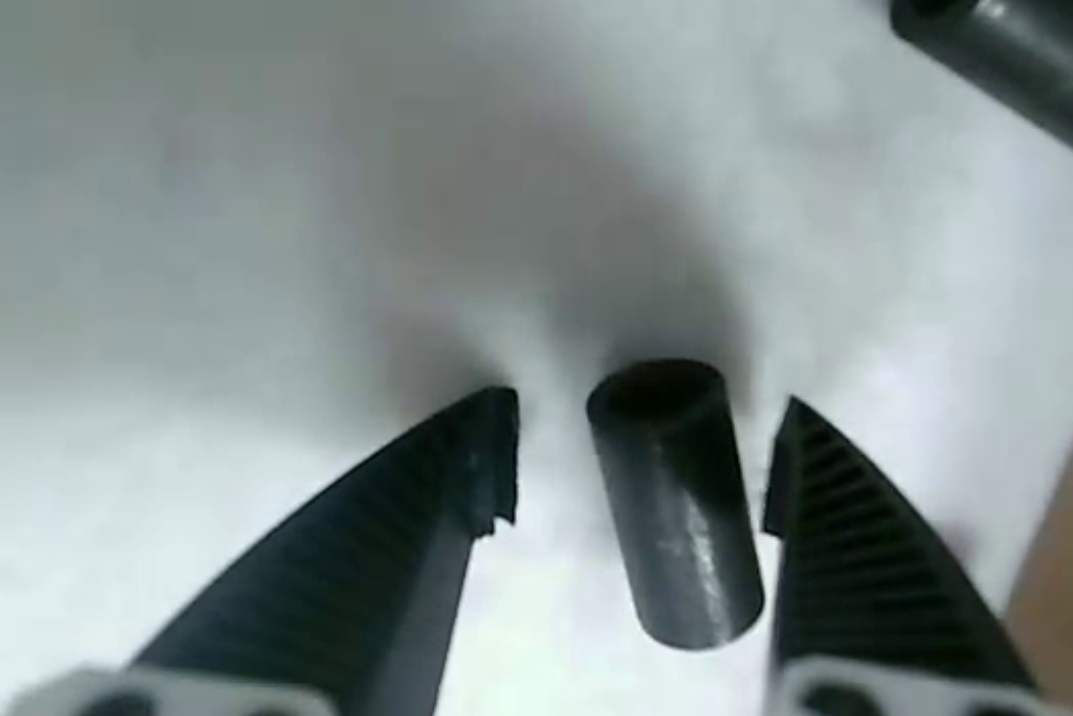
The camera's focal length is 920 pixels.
So how long's the sleeve? Round it. Say it as you would aloud.

four centimetres

